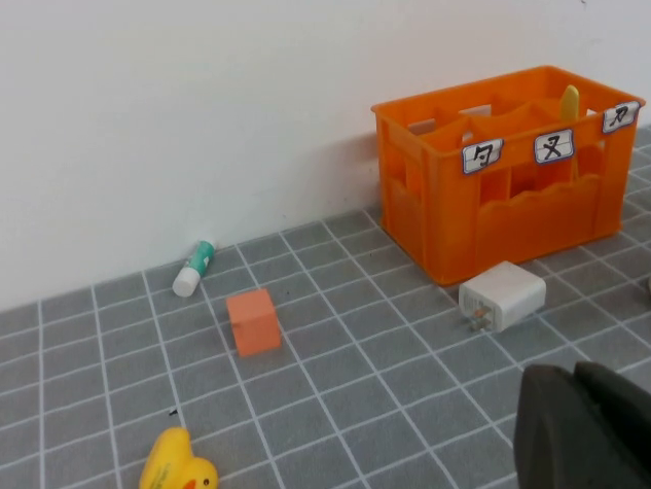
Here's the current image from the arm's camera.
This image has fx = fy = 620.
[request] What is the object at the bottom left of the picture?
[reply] It is a yellow toy duck.
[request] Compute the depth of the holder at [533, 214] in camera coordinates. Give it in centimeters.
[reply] 55.9 cm
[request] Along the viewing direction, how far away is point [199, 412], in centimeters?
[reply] 46.7 cm
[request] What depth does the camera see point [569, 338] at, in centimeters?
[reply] 49.1 cm
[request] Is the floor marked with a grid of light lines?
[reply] Yes, it is.
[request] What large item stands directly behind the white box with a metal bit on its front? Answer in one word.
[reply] Crate
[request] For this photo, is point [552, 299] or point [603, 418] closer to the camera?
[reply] point [603, 418]
